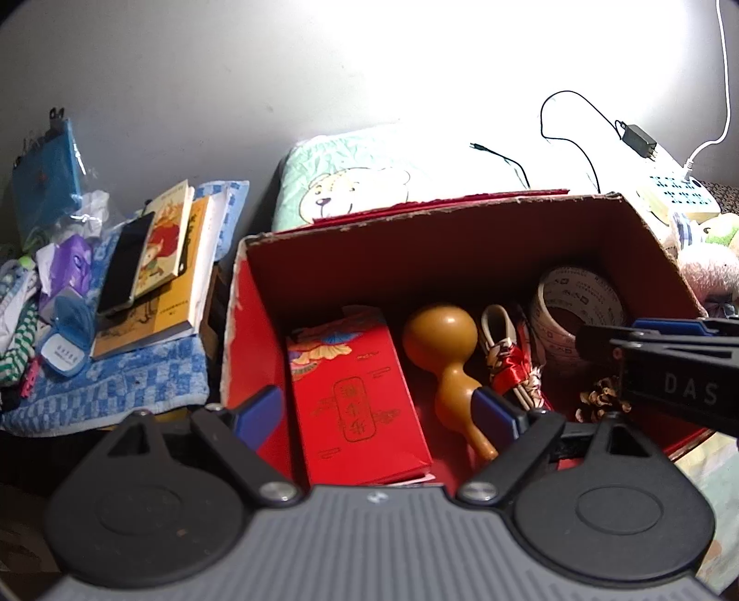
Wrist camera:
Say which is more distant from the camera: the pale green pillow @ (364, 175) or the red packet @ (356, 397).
The farther one is the pale green pillow.
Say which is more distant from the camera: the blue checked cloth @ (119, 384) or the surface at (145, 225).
The farther one is the surface at (145, 225).
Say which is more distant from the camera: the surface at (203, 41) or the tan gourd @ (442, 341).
The farther one is the surface at (203, 41).
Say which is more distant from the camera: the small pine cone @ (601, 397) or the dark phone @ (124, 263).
The farther one is the dark phone.
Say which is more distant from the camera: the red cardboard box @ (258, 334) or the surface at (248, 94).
The farther one is the surface at (248, 94).
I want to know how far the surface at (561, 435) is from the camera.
Approximately 8.4 cm.
